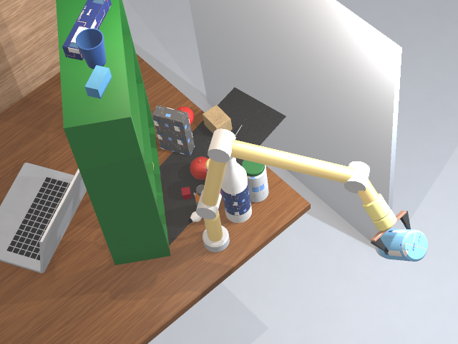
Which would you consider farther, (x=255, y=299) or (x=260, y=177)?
(x=255, y=299)

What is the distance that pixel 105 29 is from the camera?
8.522 ft

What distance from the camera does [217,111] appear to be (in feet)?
10.394

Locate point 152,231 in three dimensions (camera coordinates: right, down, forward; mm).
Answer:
(-206, 159, 2850)

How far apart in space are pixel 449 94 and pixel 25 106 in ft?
5.425

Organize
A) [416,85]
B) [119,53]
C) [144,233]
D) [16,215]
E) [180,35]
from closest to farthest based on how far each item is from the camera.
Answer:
[119,53], [144,233], [16,215], [416,85], [180,35]

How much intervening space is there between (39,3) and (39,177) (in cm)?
51.7

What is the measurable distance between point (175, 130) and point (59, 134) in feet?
1.345

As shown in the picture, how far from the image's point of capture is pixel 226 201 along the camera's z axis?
2933 mm

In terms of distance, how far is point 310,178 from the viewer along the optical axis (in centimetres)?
379.4

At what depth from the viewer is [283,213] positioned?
3011 mm

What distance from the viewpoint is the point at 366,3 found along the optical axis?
4344 mm

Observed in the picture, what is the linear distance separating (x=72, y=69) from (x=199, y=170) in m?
0.643

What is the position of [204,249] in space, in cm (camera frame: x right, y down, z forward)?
(-6.9, 21.6, 297.1)

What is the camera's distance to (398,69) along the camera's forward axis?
2.863 metres

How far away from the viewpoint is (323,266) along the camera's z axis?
3.680 m

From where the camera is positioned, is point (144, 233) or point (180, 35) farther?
point (180, 35)
